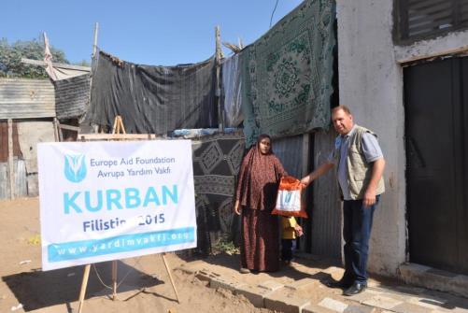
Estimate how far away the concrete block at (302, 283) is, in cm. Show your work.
Edge pixels: (287, 288), (318, 280)
Real size ≈ 31.0 cm
Size in pixels = √((318 - 287)² + (288 - 280)²) = 32 px
Focal length ≈ 420 px
Depth = focal length × real size / size in pixels = 420 × 31.0 / 32 = 406.9 cm
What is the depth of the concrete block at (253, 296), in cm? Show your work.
Edge pixels: (234, 289), (264, 305)
Real size ≈ 32.8 cm
Size in pixels = √((264 - 234)² + (305 - 289)²) = 34 px
Depth = focal length × real size / size in pixels = 420 × 32.8 / 34 = 405.2 cm
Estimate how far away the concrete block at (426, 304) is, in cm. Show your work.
Edge pixels: (411, 298), (448, 310)
Real size ≈ 31.7 cm
Size in pixels = √((448 - 411)² + (310 - 298)²) = 39 px
Depth = focal length × real size / size in pixels = 420 × 31.7 / 39 = 341.4 cm
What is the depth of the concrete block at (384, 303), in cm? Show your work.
Edge pixels: (362, 302), (402, 302)
Real size ≈ 33.9 cm
Size in pixels = 402 - 362 = 40 px
Depth = focal length × real size / size in pixels = 420 × 33.9 / 40 = 355.9 cm
